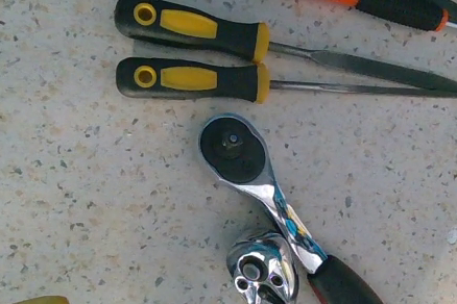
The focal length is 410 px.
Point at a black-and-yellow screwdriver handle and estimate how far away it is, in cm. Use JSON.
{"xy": [145, 19], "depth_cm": 15.7}
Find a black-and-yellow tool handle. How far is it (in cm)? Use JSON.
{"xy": [142, 78], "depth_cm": 15.8}
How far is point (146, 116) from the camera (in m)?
0.171
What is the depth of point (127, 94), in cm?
15.8
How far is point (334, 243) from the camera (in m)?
0.197
